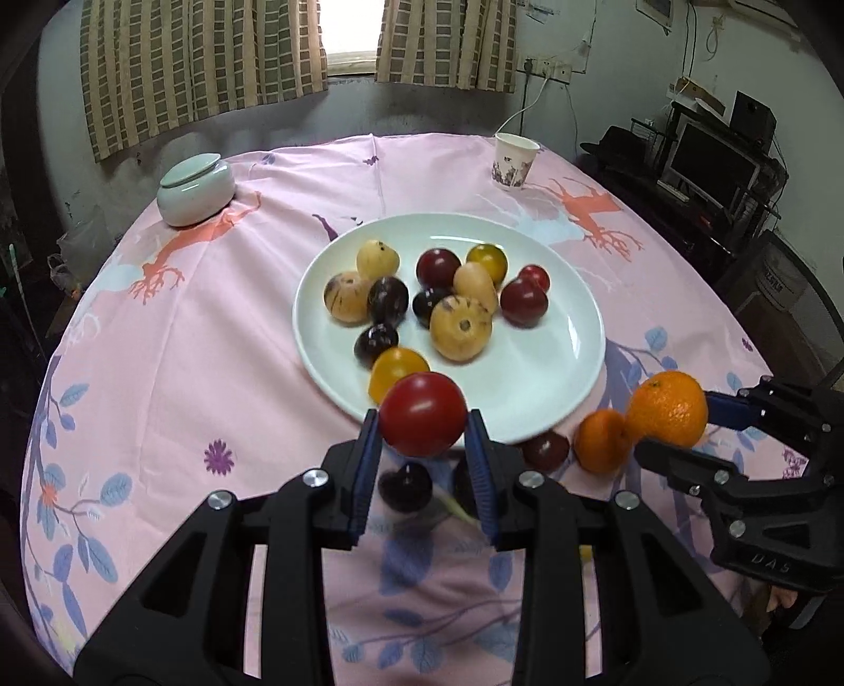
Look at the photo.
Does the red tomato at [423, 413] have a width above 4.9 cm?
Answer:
No
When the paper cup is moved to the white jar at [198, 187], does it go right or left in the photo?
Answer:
Left
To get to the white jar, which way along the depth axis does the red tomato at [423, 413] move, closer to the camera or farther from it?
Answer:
Farther
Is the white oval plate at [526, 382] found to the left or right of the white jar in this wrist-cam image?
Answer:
Right
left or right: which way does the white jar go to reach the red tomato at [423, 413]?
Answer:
Right
